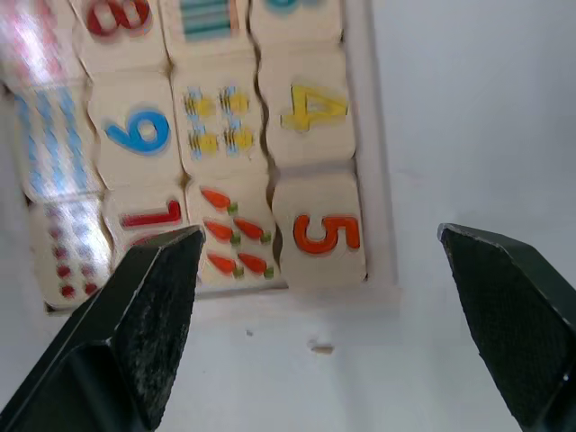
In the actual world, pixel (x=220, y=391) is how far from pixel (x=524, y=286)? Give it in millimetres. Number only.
109
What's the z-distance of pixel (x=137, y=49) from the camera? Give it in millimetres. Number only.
111
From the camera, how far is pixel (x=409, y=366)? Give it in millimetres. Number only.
128
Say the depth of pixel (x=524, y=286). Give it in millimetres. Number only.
68
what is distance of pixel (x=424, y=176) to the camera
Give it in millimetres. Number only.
117
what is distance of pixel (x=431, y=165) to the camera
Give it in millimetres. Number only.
117
